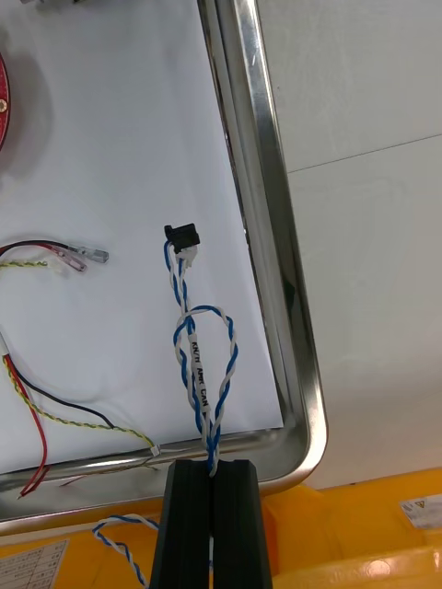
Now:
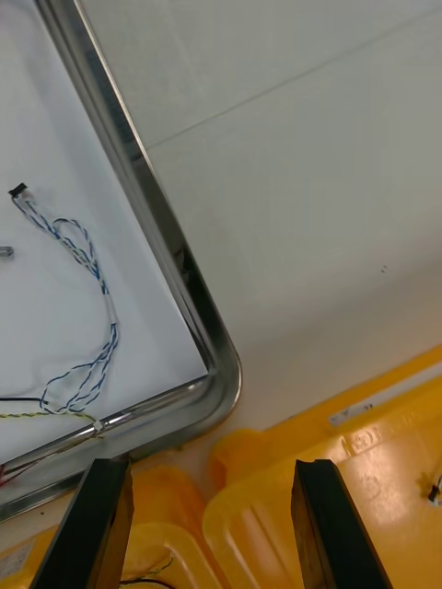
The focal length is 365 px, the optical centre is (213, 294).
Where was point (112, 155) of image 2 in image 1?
[240, 174]
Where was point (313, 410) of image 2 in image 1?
[379, 484]
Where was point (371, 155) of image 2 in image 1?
out of view
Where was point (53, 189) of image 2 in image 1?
[166, 198]
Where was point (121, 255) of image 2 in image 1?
[221, 285]
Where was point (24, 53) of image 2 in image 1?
[168, 39]
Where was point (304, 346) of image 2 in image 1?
[388, 418]
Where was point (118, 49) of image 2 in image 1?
[274, 53]
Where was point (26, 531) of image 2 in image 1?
[59, 529]
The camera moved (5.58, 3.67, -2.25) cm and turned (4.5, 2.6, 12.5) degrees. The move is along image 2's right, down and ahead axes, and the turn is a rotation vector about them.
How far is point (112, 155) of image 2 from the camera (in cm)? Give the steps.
Match in image 1: (240, 174)
Lens distortion: small
With the camera's turn undone = (240, 174) rotated by (-4.5, -2.6, -12.5) degrees = (200, 204)
Shift in x = 200 − 112 = 88 px
Pixels from centre = 200 − 213 = -13 px
Depth = (focal length × move right − pixels from centre × move ahead) ÷ shift = (365 × 5.58 − (-13) × (-2.25)) ÷ 88 = (2036.7 − 29.25) ÷ 88 = 2007.45 ÷ 88 = 22.8 cm
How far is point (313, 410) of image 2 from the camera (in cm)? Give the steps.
Match in image 1: (379, 484)
Lens distortion: small
With the camera's turn undone = (379, 484) rotated by (-4.5, -2.6, -12.5) degrees = (406, 477)
Shift in x = 406 − 313 = 93 px
Pixels from centre = 406 − 213 = 193 px
Depth = (focal length × move right − pixels from centre × move ahead) ÷ shift = (365 × 5.58 − 193 × (-2.25)) ÷ 93 = (2036.7 − (-434.25)) ÷ 93 = 2470.95 ÷ 93 = 26.6 cm
